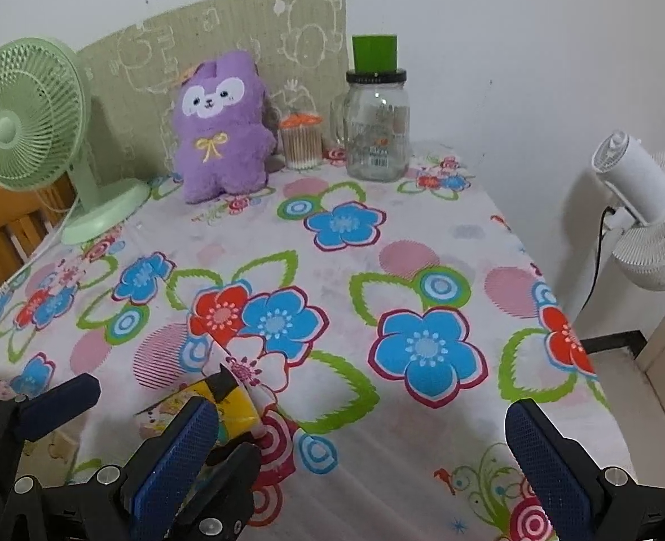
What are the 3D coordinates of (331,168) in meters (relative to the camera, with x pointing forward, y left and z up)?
(0.474, 0.002, 0.143)

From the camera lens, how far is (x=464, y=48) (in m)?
0.428

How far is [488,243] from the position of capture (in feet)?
1.031

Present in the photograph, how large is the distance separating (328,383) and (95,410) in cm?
18.5

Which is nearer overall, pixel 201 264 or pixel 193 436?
pixel 193 436

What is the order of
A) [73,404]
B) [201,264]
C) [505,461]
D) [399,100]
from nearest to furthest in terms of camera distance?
[73,404] < [505,461] < [201,264] < [399,100]

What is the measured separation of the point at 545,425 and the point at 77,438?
0.945 ft

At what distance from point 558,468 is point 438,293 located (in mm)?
208

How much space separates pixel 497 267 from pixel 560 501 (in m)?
0.251

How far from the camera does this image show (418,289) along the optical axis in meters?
0.272

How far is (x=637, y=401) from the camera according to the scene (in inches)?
30.65

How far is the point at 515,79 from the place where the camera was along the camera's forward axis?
44.9cm

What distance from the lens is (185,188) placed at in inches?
17.02

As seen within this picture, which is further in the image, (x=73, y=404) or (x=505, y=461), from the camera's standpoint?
(x=505, y=461)

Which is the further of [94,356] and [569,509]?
[94,356]

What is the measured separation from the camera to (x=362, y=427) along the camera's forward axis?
0.188 metres

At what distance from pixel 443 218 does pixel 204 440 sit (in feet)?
1.046

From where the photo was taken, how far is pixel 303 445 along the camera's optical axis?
0.182 m

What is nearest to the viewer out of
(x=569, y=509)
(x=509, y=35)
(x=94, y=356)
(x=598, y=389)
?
(x=569, y=509)

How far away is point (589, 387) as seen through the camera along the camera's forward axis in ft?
0.597

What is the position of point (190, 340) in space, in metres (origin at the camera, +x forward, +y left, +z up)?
(0.254, 0.112, -0.052)

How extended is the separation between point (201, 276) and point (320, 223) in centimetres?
13.2

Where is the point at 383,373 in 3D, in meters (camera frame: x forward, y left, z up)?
(0.216, -0.032, -0.066)
